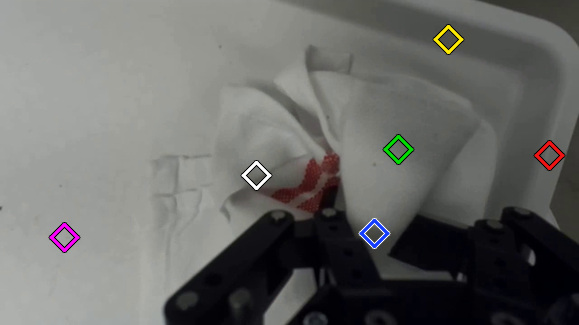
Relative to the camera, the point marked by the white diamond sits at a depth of sixteen centimetres.
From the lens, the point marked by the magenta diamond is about twenty centimetres away.
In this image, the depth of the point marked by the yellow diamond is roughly nineteen centimetres.
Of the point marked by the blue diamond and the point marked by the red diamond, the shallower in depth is the point marked by the blue diamond.
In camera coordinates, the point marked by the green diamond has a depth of fourteen centimetres.
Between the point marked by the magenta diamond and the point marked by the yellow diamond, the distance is twenty-five centimetres.
